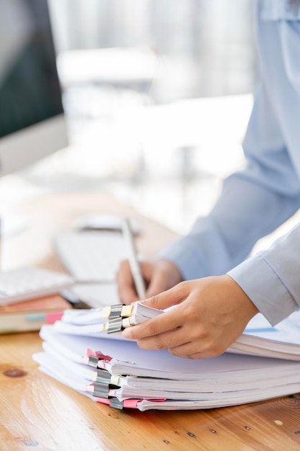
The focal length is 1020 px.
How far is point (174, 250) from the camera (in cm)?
165.5
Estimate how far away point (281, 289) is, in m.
1.292
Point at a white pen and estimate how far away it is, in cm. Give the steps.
Location: (133, 259)
Edge pixels: (124, 217), (142, 298)
Size in the image = sqrt((142 - 124)^2 + (298 - 217)^2) = 83 px
Physical size ≈ 12.9 cm
Distance = focal length * physical size / size in the image = 1020 * 12.9 / 83 = 158.5 cm
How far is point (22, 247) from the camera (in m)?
1.966
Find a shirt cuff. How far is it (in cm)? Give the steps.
Location: (264, 289)
Edge pixels: (242, 262), (287, 315)
Size in the image = sqrt((287 - 242)^2 + (315 - 262)^2) = 70 px
Physical size ≈ 8.7 cm
Distance = focal length * physical size / size in the image = 1020 * 8.7 / 70 = 126.8 cm
